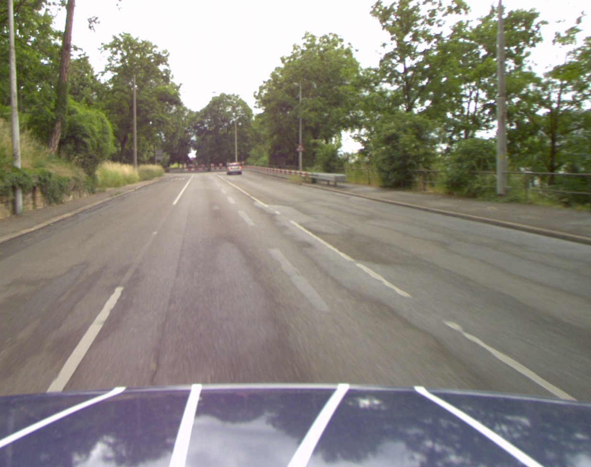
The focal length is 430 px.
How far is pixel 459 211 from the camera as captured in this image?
14.1 meters

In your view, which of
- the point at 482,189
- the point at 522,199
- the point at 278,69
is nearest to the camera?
the point at 522,199

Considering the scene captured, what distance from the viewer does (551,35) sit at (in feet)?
83.5

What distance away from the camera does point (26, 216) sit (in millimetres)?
12162

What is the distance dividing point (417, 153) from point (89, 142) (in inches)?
626

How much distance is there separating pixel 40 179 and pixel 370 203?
12.3 meters

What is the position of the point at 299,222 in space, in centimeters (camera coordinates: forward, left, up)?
(1225, 4, 34)

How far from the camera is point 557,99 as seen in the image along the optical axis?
2481 cm

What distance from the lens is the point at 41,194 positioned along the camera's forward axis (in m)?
13.7

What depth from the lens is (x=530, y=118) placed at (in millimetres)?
26213

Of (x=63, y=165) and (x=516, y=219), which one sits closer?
(x=516, y=219)

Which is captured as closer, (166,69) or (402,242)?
(402,242)

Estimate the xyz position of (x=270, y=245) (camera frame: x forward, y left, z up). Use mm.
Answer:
(8832, 580, -217)

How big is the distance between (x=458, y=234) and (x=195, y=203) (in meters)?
10.1

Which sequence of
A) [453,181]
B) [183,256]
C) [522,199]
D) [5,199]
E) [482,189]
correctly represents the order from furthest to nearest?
[453,181] > [482,189] > [522,199] > [5,199] > [183,256]

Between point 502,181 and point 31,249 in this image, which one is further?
point 502,181

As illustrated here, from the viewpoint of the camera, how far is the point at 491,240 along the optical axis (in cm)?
1007

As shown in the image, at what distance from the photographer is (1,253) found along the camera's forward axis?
7.96 meters

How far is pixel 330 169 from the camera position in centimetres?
3165

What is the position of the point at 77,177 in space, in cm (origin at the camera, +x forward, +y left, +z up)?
(1806, 995, 241)

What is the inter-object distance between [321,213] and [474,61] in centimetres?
1859

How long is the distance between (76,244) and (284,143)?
4468 centimetres

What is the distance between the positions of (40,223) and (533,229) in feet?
40.3
